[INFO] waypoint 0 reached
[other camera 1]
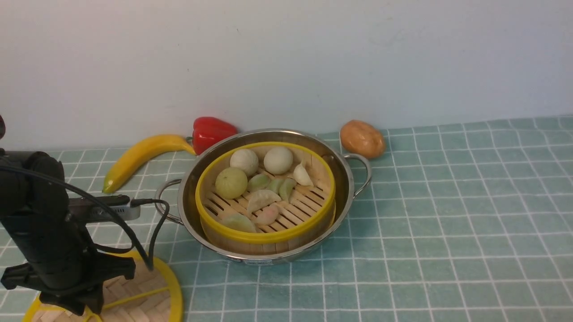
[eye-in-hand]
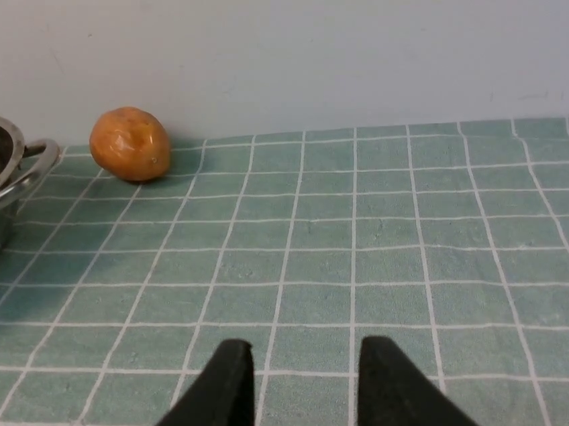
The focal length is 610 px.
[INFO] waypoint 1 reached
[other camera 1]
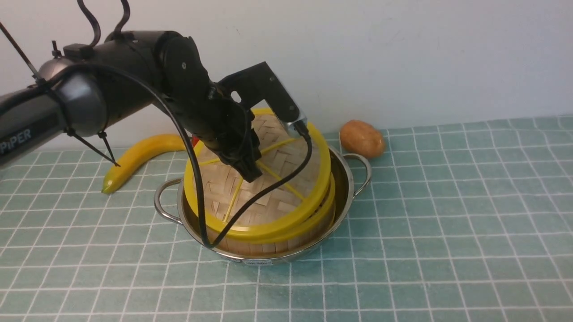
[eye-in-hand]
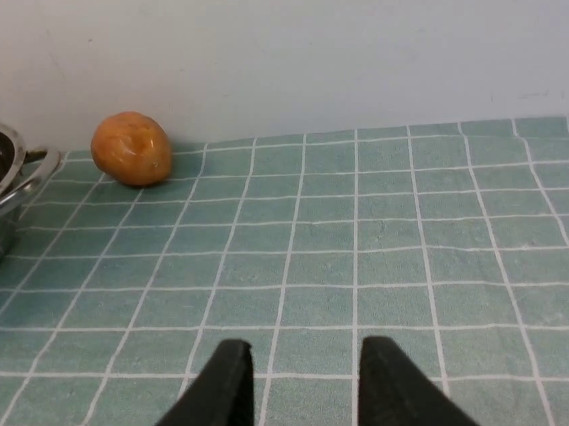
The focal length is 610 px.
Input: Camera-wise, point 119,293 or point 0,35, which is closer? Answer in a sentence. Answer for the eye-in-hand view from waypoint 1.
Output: Comparing point 119,293 and point 0,35, the smaller distance from the camera belongs to point 119,293.
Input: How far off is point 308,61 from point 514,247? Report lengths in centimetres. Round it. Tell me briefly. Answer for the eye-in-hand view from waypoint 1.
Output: Straight-line distance, point 514,247 to point 308,61: 25 centimeters.
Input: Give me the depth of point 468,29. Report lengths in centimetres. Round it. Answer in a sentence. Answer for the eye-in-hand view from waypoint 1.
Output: Looking through the camera, point 468,29 is about 53 centimeters away.
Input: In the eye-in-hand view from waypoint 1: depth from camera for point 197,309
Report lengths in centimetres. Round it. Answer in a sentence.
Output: From where the picture was taken, point 197,309 is about 40 centimeters away.
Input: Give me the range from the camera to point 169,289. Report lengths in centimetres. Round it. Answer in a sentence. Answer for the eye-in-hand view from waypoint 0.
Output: Relative to the camera, point 169,289 sits at a depth of 42 centimeters.
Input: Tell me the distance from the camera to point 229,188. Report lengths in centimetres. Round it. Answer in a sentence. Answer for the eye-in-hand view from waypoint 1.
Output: Point 229,188 appears at a camera distance of 53 centimeters.
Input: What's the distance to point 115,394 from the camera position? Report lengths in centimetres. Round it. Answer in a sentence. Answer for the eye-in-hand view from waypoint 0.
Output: Measured from the camera, point 115,394 is 34 centimeters away.
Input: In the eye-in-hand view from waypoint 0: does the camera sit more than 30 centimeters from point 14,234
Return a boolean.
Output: True
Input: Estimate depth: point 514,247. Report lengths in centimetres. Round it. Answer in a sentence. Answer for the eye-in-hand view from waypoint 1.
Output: In camera coordinates, point 514,247 has a depth of 41 centimeters.
